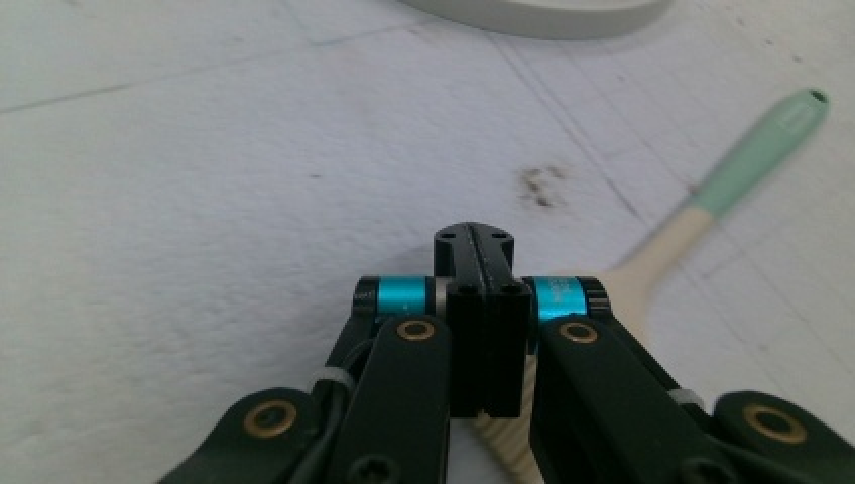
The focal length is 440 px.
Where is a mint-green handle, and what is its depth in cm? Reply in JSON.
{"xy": [785, 126], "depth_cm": 17.6}
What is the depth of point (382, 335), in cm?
6.7
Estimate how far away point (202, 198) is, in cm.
11.1
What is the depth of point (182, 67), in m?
0.129
